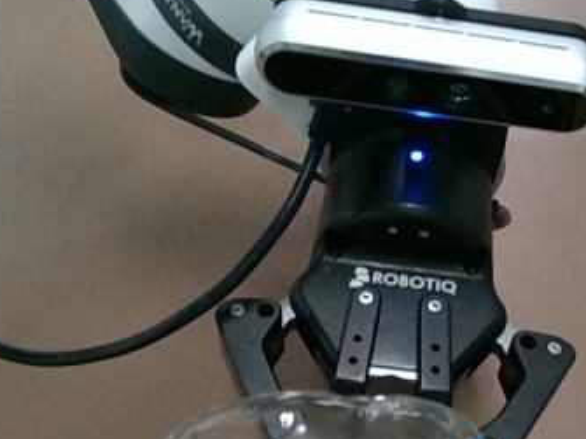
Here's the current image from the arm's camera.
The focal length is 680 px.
Please report the distance between the lens and the spot at column 111, row 221. (Unit: centimeters) Round it. Spell it out. Fifty-one centimetres
Which sits in front relative to the camera, the spot at column 485, row 28 or the spot at column 233, row 273? The spot at column 485, row 28
Say which is nearer to the lens: the spot at column 174, row 167 or the spot at column 387, row 44. The spot at column 387, row 44
If I'm looking through this camera, how far away is the spot at column 272, row 44? (Unit: centimeters) Round it. Spell it out. Twenty-one centimetres
